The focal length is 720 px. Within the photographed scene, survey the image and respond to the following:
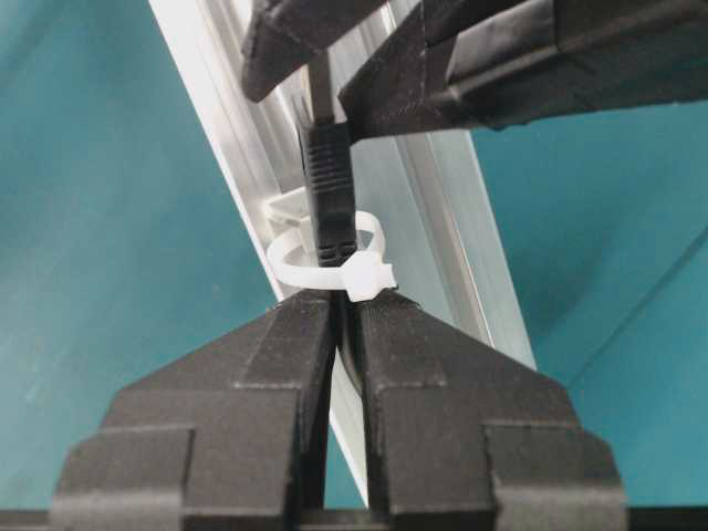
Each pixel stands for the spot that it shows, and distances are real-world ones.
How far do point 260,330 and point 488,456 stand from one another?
0.165ft

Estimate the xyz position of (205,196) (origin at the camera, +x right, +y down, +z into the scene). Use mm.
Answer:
(-38, -21, 191)

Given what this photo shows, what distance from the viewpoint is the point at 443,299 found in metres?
0.192

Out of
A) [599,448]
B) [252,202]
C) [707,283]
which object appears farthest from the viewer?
[707,283]

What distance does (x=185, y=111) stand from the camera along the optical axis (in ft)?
0.599

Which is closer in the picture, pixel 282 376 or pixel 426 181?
pixel 282 376

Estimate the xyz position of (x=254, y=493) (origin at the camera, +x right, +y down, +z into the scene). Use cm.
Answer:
(-1.0, 2.3, 7.7)

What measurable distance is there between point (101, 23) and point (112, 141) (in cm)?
2.8

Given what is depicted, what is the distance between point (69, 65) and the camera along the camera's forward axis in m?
0.173

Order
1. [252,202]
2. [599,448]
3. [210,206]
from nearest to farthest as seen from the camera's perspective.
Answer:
[599,448] < [252,202] < [210,206]

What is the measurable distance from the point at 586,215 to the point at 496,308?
46 millimetres

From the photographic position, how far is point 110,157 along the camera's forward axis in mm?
182

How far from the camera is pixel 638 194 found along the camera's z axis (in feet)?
0.723

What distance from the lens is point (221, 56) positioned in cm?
15.5

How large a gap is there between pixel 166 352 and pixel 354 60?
0.097m

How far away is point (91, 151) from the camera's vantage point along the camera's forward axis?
0.594 feet

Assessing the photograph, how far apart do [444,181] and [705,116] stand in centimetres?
9.4

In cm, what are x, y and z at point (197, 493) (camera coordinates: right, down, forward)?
(-1.7, 2.4, 7.8)

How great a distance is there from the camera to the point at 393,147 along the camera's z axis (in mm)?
172

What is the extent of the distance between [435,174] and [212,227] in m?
0.062

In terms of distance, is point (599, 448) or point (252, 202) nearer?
point (599, 448)

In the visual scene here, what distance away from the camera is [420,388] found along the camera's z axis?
0.310 feet

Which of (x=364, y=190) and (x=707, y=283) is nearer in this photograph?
(x=364, y=190)
